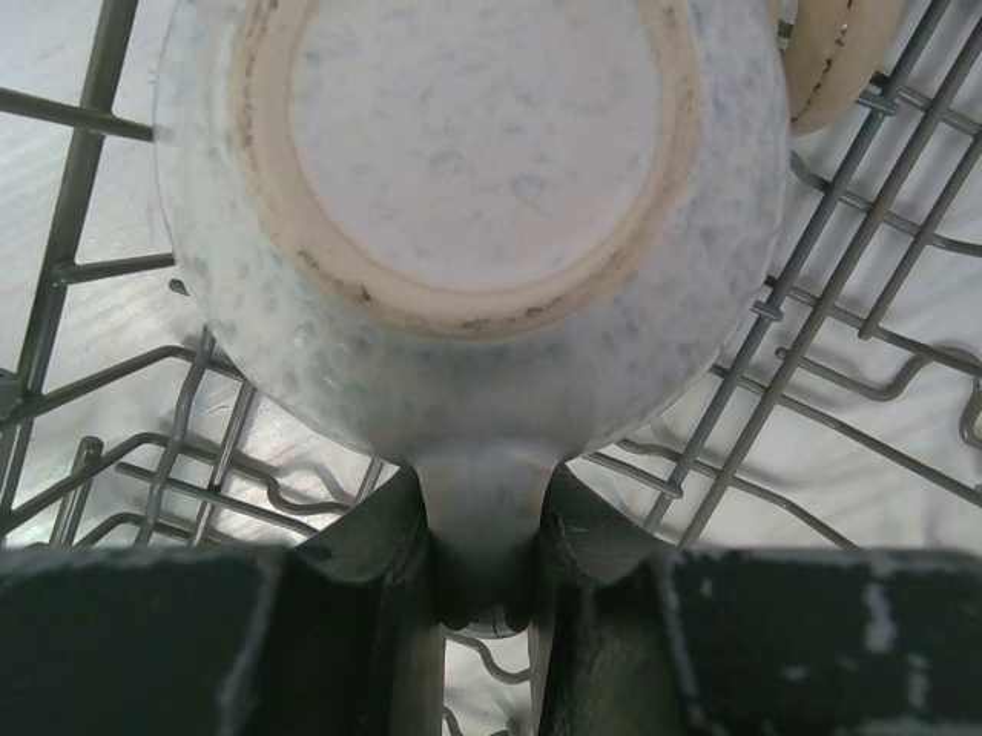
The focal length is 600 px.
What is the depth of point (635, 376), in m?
0.090
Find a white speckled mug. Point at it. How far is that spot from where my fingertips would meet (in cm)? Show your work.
Where the fingertips would meet: at (486, 443), depth ≈ 14.9 cm
White speckled mug: at (476, 226), depth ≈ 7.9 cm
Ahead = object depth - fingertip depth = 7.9 - 14.9 = -7.0 cm
Right of the fingertips ≈ 0.0 cm
Down from the fingertips ≈ -3.8 cm
Total distance = sqrt(ahead^2 + right^2 + down^2) = sqrt((-7.0)^2 + 0.0^2 + (-3.8)^2) = 8.0 cm
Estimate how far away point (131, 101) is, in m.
0.154
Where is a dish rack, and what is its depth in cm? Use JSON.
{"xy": [703, 463], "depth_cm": 18.3}
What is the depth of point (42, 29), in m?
0.151
